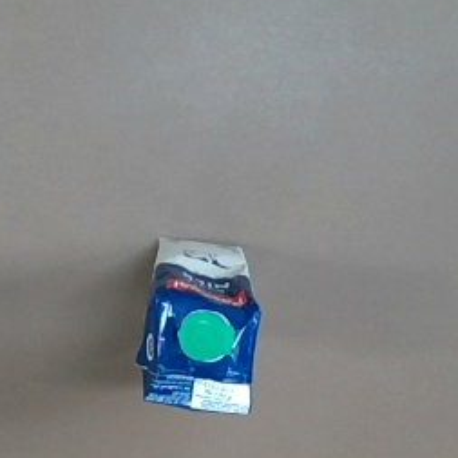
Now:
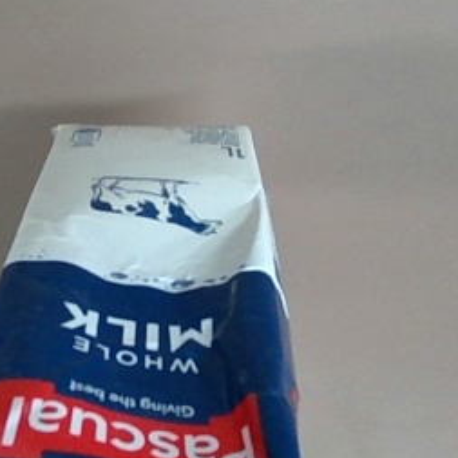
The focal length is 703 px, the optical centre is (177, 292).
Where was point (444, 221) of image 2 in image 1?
[327, 362]
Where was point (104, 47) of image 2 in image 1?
[109, 233]
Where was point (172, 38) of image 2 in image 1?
[150, 231]
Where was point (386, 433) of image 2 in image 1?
out of view
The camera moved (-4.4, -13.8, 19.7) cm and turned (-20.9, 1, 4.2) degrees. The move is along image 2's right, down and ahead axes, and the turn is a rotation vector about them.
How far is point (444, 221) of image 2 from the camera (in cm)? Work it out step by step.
Same point in image 1: (327, 362)
Lens distortion: small
Corrected for the turn = (327, 362) rotated by (20.9, -1, -4.2) degrees = (314, 90)
Disparity in y = 90 - 221 = -131 px
Pixels from centre = 90 - 292 = -202 px
Depth = (focal length * move down - pixels from centre * move ahead) / disparity = (703 * (-13.8) - (-202) * 19.7) / (-131) = (-9701.4 - (-3979.4)) / (-131) = -5722 / (-131) = 43.7 cm
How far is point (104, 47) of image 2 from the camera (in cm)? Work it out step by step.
Same point in image 1: (109, 233)
Lens distortion: small
Corrected for the turn = (109, 233) rotated by (20.9, -1, -4.2) degrees = (74, -40)
Disparity in y = -40 - 47 = -87 px
Pixels from centre = -40 - 292 = -332 px
Depth = (focal length * move down - pixels from centre * move ahead) / disparity = (703 * (-13.8) - (-332) * 19.7) / (-87) = (-9701.4 - (-6540.4)) / (-87) = -3161 / (-87) = 36.3 cm
